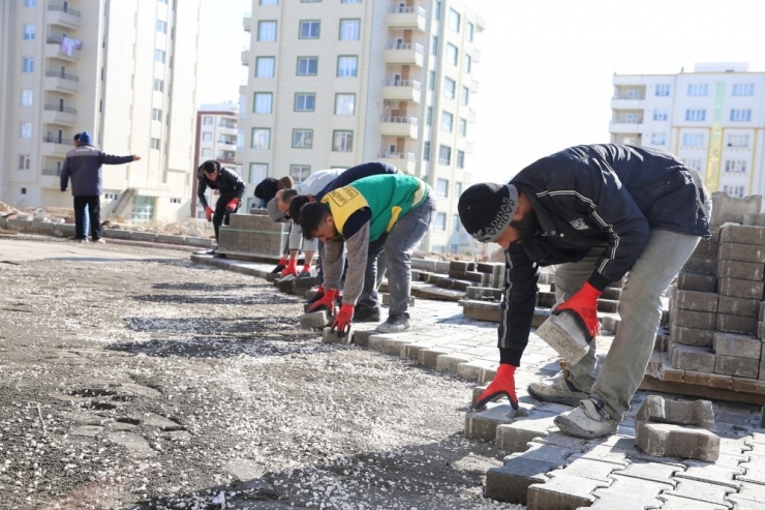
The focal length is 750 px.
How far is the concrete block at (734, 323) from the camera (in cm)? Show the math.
Edge pixels: (716, 322), (757, 327)
Real size ~ 25.8 cm
Size in pixels = sqrt((757 - 716)**2 + (327 - 322)**2) = 41 px
Depth = focal length * real size / size in pixels = 750 * 25.8 / 41 = 472.0 cm
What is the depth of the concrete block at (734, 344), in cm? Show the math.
Edge pixels: (713, 343), (760, 347)
Real size ~ 28.4 cm
Size in pixels = sqrt((760 - 713)**2 + (347 - 343)**2) = 47 px
Depth = focal length * real size / size in pixels = 750 * 28.4 / 47 = 453.2 cm
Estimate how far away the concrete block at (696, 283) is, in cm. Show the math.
Edge pixels: (677, 279), (716, 284)
Real size ~ 26.0 cm
Size in pixels = sqrt((716 - 677)**2 + (284 - 279)**2) = 39 px
Depth = focal length * real size / size in pixels = 750 * 26.0 / 39 = 500.0 cm
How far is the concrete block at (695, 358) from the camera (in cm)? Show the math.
Edge pixels: (669, 354), (714, 362)
Real size ~ 28.0 cm
Size in pixels = sqrt((714 - 669)**2 + (362 - 354)**2) = 46 px
Depth = focal length * real size / size in pixels = 750 * 28.0 / 46 = 456.5 cm
